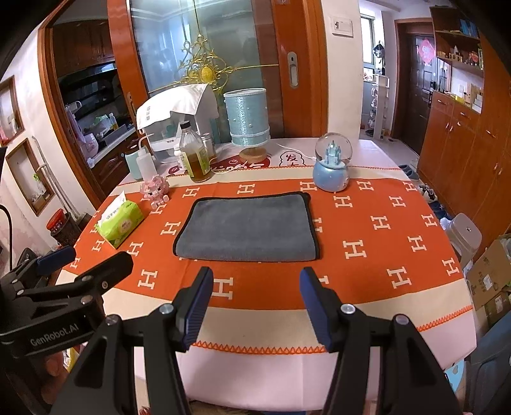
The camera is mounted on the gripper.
Operator: If someone looked at this image through the back of the sheet, on which side of the snow globe would they see the pink toy, left or right?
Robot: Right.
Operator: Sliding the snow globe straight sideways in the image until it meets the tissue pack, which direction would it travel: right or left?
Robot: Left.
Operator: Answer false or true: the snow globe would be the shorter one if set beside the grey towel seen at (272, 228).
Robot: True.
